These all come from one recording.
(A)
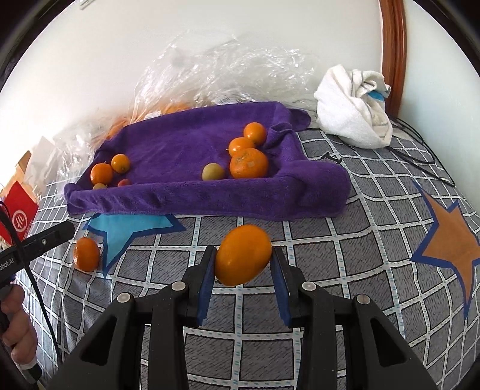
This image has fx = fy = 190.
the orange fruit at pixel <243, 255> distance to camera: 10.1 centimeters.
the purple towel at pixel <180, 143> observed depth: 28.4 centimeters.
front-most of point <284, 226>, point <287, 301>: Point <287, 301>.
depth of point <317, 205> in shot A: 16.0 centimeters.
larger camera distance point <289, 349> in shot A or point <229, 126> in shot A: Point <229, 126> in shot A.
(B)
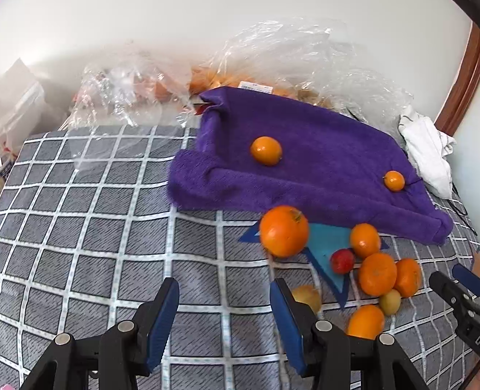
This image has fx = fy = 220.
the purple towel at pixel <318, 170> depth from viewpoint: 27.2 centimeters.
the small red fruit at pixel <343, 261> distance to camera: 17.6 centimeters.
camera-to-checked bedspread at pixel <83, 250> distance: 15.2 centimeters.
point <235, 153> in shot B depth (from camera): 26.0 centimeters.
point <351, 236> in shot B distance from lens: 20.3 centimeters.
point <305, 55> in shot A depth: 27.3 centimeters.
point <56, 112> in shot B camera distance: 34.4 centimeters.
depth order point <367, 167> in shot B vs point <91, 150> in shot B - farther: Point <367, 167> in shot B.
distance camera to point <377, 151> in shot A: 22.8 centimeters.
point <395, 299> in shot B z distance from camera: 15.5 centimeters.
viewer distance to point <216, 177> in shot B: 18.4 centimeters.
